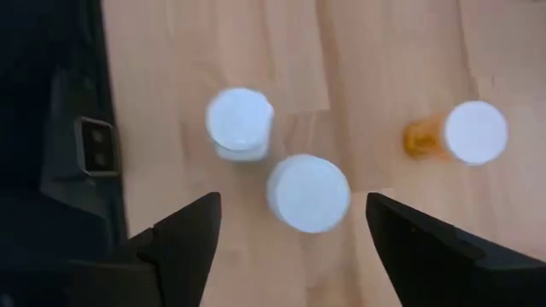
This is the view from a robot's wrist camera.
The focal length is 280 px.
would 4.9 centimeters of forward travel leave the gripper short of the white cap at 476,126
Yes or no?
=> yes
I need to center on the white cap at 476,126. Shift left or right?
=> Relative to the gripper, the white cap at 476,126 is on the right.
